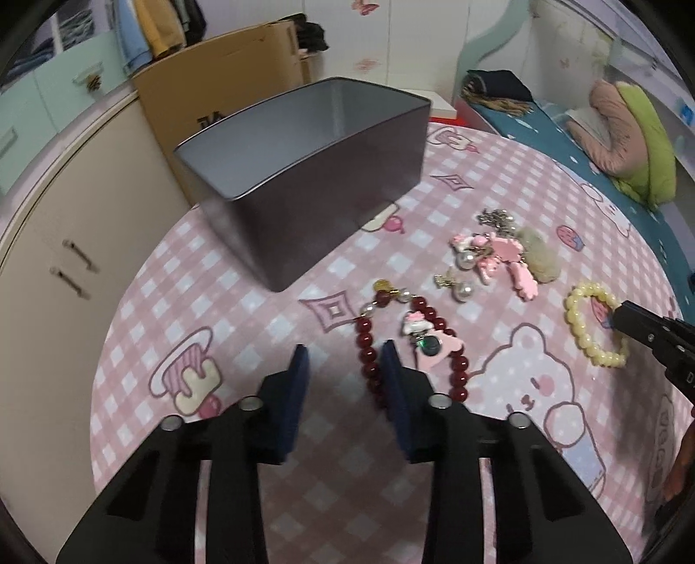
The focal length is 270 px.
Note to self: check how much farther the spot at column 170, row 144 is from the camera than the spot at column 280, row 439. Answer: About 555 mm.
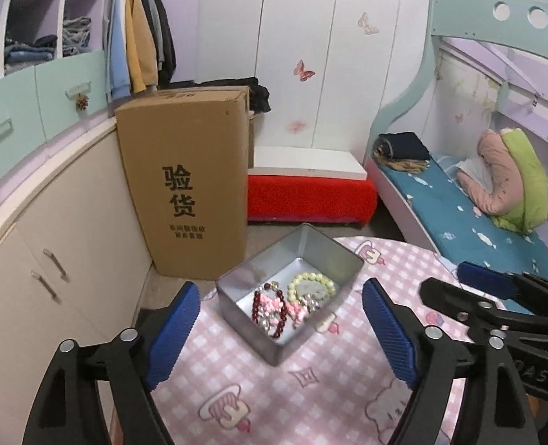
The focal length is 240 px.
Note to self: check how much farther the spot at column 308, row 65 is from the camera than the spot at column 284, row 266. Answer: About 834 mm.
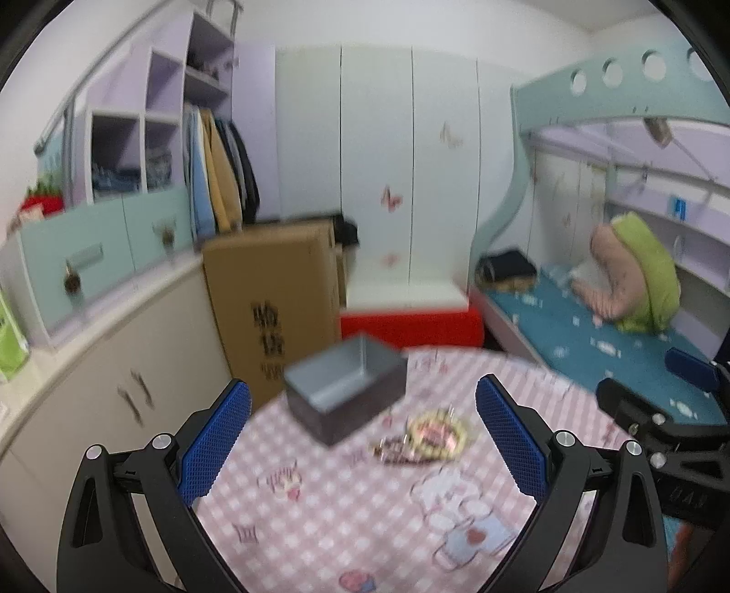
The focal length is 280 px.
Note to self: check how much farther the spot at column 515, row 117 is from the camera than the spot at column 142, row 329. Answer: About 628 mm.
